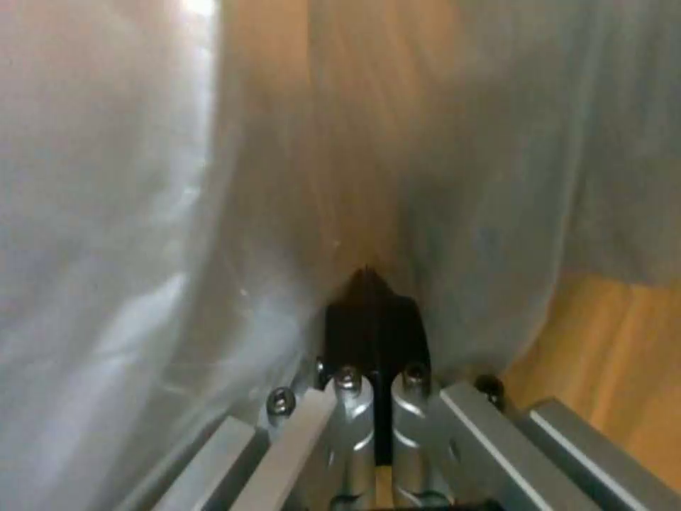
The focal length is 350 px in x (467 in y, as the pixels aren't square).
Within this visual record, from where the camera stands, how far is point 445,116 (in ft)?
0.445

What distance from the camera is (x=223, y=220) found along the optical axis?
4.98 inches
